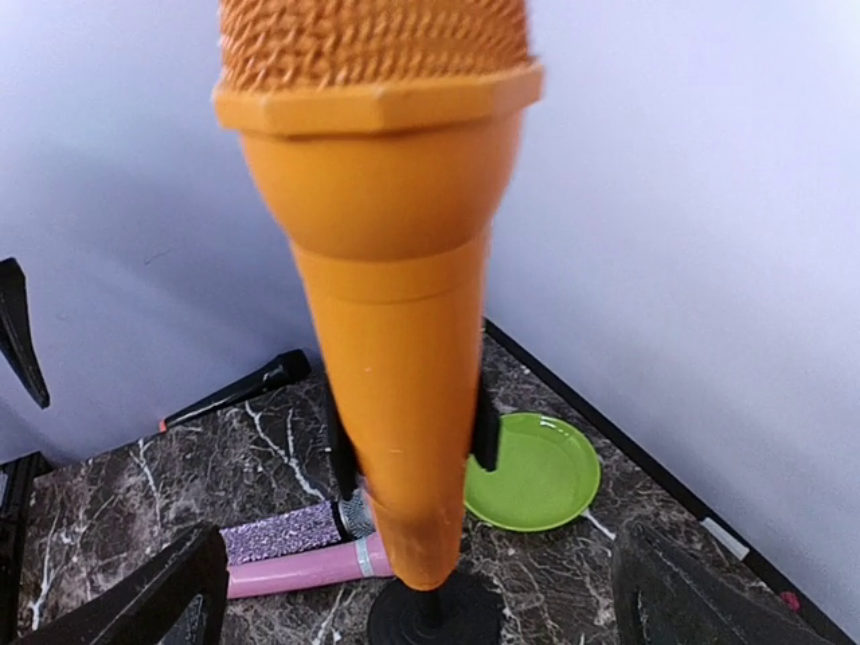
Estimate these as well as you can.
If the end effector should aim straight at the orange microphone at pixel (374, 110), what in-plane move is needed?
Left: 0.5 cm / up: 8.8 cm
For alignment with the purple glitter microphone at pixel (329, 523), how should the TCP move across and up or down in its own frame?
Left: 7.9 cm / down: 23.8 cm
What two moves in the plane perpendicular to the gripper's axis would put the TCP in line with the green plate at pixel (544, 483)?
Right: 12.6 cm / down: 24.3 cm
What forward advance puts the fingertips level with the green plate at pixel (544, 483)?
~25.9 cm
